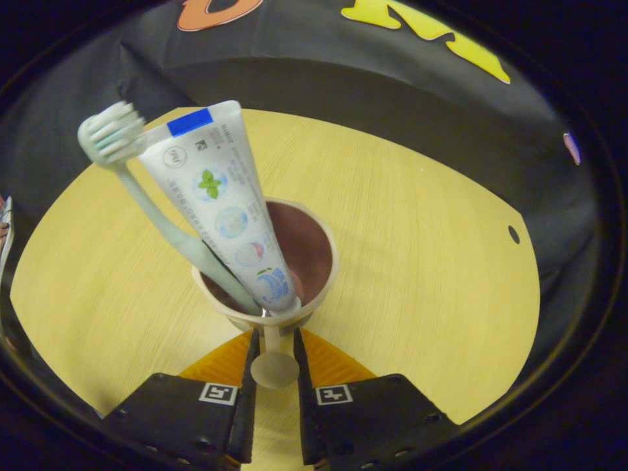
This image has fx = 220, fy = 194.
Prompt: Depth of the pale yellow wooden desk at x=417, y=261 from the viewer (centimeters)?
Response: Looking through the camera, the pale yellow wooden desk at x=417, y=261 is about 25.7cm away.

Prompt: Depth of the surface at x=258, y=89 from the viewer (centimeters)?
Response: Looking through the camera, the surface at x=258, y=89 is about 33.7cm away.

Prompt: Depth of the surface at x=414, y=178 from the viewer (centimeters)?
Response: Looking through the camera, the surface at x=414, y=178 is about 36.2cm away.

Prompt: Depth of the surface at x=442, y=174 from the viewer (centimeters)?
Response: Looking through the camera, the surface at x=442, y=174 is about 39.5cm away.

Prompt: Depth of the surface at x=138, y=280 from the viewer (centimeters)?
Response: Looking through the camera, the surface at x=138, y=280 is about 18.1cm away.

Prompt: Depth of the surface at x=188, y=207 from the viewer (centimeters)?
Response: Looking through the camera, the surface at x=188, y=207 is about 7.7cm away.

